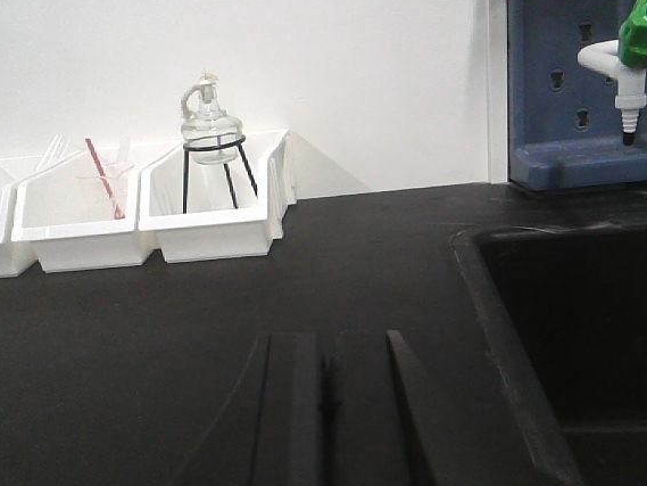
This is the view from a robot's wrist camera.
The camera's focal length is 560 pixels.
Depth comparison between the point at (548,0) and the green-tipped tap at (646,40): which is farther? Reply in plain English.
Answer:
Seen from the camera, of the point at (548,0) and the green-tipped tap at (646,40) the further one is the point at (548,0).
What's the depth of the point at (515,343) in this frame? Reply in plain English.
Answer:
In camera coordinates, the point at (515,343) has a depth of 18.9 inches.
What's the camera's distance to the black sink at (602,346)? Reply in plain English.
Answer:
The distance between the lens and the black sink at (602,346) is 28.4 inches.
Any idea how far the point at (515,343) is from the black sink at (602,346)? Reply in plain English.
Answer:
Measured point to point, the point at (515,343) and the black sink at (602,346) are 12.3 inches apart.
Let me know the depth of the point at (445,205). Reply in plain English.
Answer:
The estimated depth of the point at (445,205) from the camera is 31.1 inches.
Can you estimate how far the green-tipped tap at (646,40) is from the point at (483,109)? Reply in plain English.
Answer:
The real-world distance between the point at (483,109) and the green-tipped tap at (646,40) is approximately 15.6 inches.
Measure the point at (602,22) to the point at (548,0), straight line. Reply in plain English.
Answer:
The actual distance between the point at (602,22) and the point at (548,0) is close to 3.1 inches.
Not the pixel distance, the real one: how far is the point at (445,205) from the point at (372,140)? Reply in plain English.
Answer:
The Euclidean distance from the point at (445,205) to the point at (372,140) measures 6.0 inches.
